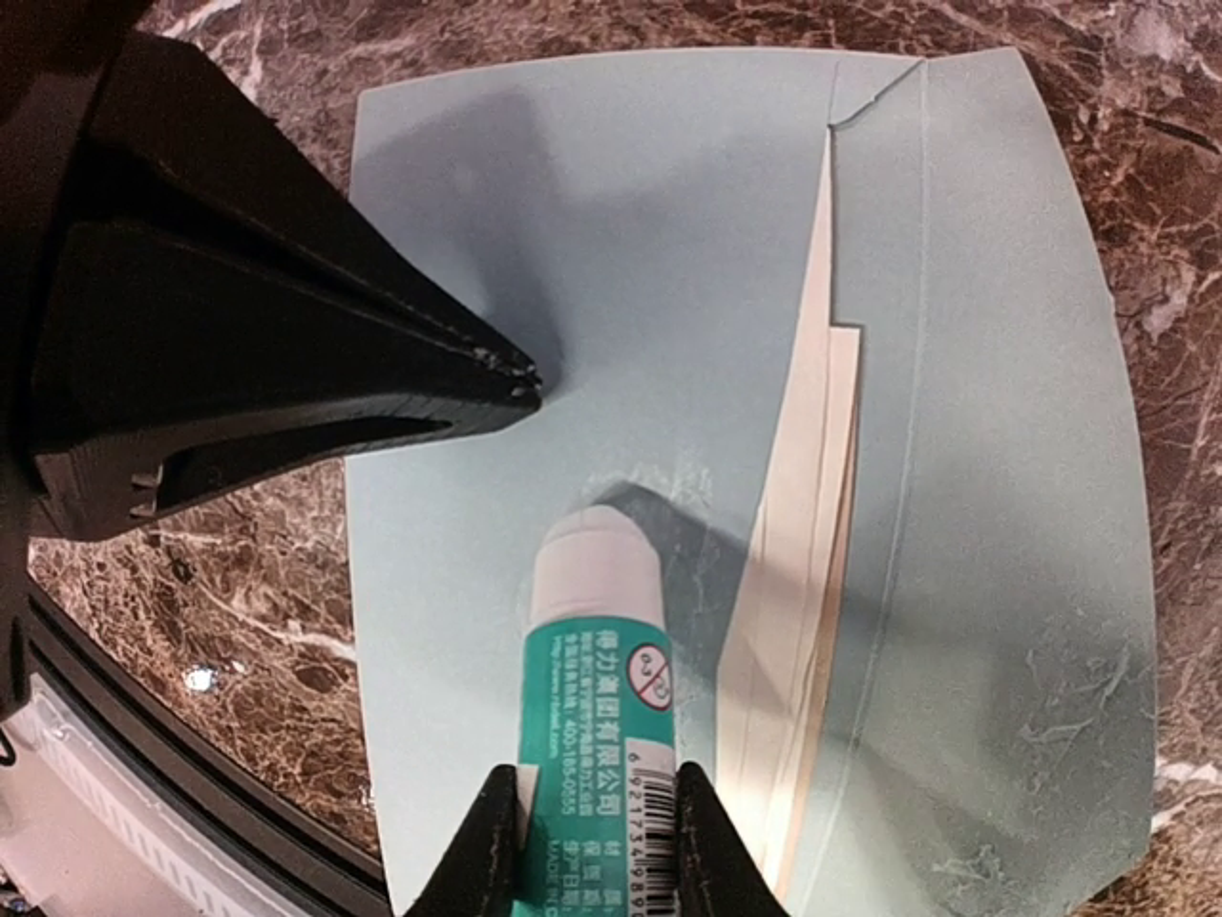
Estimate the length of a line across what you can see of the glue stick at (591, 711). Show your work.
Real size ≈ 2.1 cm
Edges: (524, 711), (671, 711)
Size in the image = 671 − 524 = 147 px
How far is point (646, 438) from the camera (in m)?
0.112
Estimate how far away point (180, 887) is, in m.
0.211
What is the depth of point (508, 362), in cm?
10.2
